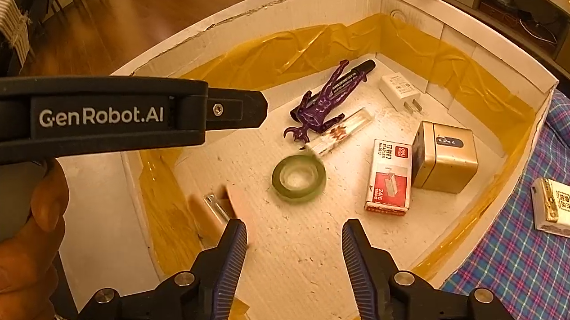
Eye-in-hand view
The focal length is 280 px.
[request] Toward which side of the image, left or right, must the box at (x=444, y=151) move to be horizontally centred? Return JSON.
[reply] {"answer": "left"}
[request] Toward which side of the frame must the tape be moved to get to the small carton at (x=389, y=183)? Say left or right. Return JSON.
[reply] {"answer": "right"}
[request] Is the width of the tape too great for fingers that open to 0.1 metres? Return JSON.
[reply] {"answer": false}
